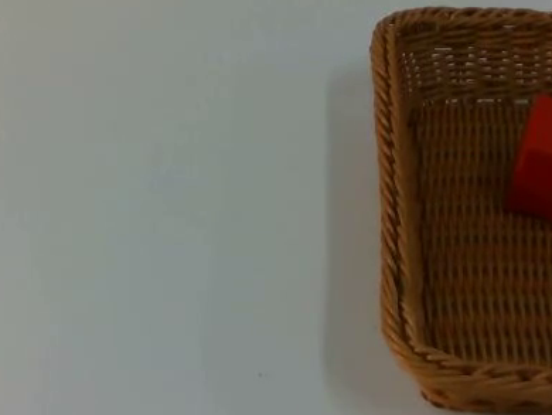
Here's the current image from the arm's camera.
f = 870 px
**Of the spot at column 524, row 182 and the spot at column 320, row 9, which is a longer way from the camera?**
spot at column 320, row 9

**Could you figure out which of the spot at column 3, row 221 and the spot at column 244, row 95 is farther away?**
spot at column 244, row 95

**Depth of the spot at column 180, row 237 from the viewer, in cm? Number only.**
53.0

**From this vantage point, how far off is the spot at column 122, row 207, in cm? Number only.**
54.6

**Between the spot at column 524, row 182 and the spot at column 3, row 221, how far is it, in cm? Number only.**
31.3

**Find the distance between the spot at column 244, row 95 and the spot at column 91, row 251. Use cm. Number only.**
17.6

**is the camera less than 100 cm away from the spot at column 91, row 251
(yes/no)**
yes

